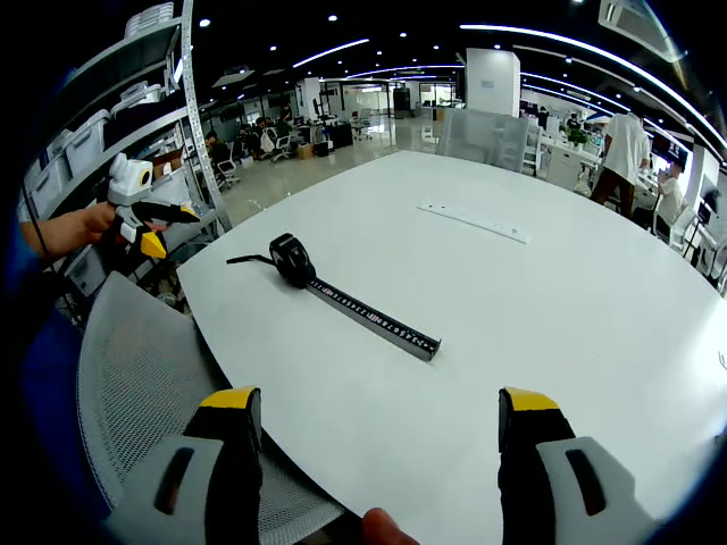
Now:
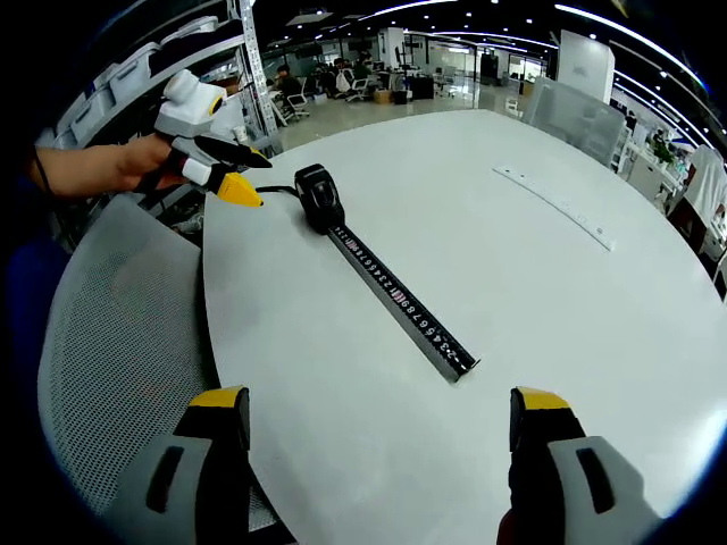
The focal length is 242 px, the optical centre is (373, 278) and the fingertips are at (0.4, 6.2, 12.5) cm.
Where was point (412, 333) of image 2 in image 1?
[390, 338]
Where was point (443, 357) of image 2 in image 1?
[416, 346]
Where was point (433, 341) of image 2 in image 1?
[406, 338]
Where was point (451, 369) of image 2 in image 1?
[424, 352]
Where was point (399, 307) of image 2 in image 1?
[377, 324]
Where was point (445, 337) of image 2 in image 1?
[413, 333]
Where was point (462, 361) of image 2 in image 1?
[430, 345]
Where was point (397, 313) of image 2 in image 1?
[375, 329]
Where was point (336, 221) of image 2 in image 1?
[310, 277]
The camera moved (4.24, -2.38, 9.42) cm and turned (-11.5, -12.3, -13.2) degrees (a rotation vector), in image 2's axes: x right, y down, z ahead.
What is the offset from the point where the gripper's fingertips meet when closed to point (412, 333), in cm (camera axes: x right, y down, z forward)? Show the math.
In image 1: (390, 338)
Lens distortion: small
Without the rotation = (390, 338) rotated by (11.5, 12.3, 13.2) degrees = (433, 298)
Parallax in y = 298 - 333 = -35 px
Pixels from centre = 298 - 278 = 20 px
Depth = (focal length * move down - pixels from centre * move ahead) / parallax = (242 * (-2.38) - 20 * 9.42) / (-35) = (-575.96 - 188.4) / (-35) = -764.36 / (-35) = 21.8 cm
Right of the camera ≈ 3.7 cm
Down from the camera ≈ 5.1 cm
Offset = (right, down, depth) - fingertips = (3.7, 5.1, 21.8) - (0.4, 6.2, 12.5) = (3.3, -1.1, 9.3) cm
Between the fingers? no
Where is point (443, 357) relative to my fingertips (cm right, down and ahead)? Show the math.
In image 1: (416, 346)
Lens distortion: small
Without the rotation = (416, 346) rotated by (11.5, 12.3, 13.2) degrees = (457, 312)
Parallax in y = 312 - 357 = -45 px
Pixels from centre = 312 - 278 = 34 px
Depth = (focal length * move down - pixels from centre * move ahead) / parallax = (242 * (-2.38) - 34 * 9.42) / (-45) = (-575.96 - 320.28) / (-45) = -896.24 / (-45) = 19.9 cm
Right of the camera ≈ 6.2 cm
Down from the camera ≈ 6.9 cm
Offset = (right, down, depth) - fingertips = (6.2, 6.9, 19.9) - (0.4, 6.2, 12.5) = (5.8, 0.7, 7.4) cm
Between the fingers? no
